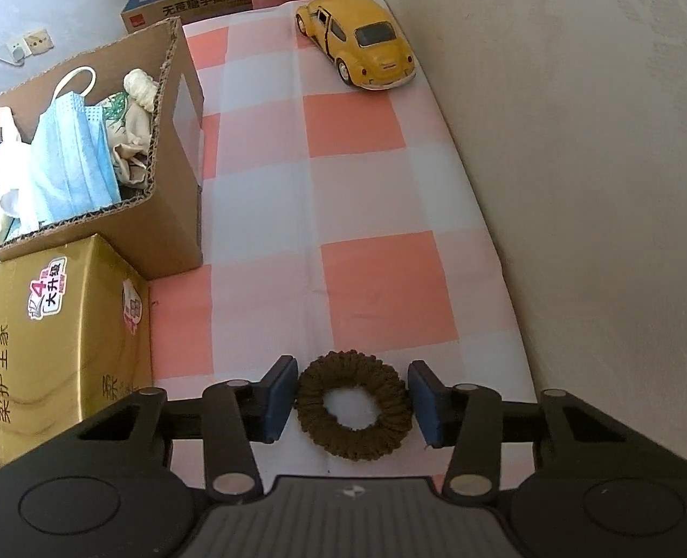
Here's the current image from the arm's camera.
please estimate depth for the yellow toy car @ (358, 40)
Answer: 219 mm
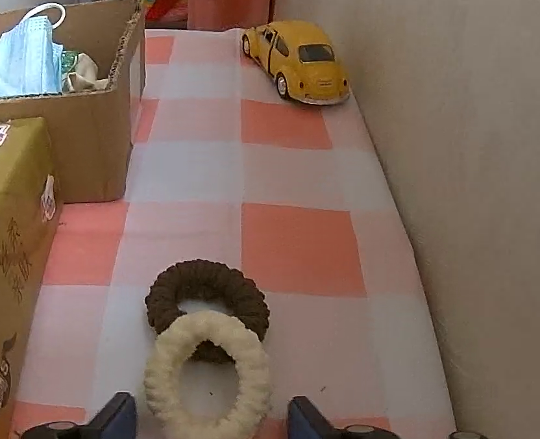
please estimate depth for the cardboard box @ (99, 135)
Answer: 206 mm
